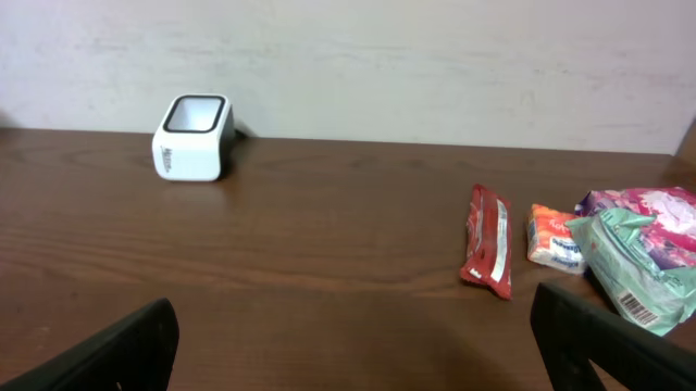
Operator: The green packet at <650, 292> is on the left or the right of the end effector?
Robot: right
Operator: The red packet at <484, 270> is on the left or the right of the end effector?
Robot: right
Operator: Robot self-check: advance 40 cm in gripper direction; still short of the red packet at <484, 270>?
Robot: nope
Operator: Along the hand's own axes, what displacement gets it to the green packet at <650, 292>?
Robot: 23.7 cm to the right; 11.1 cm down; 14.5 cm forward
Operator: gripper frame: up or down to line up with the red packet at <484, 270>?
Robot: down
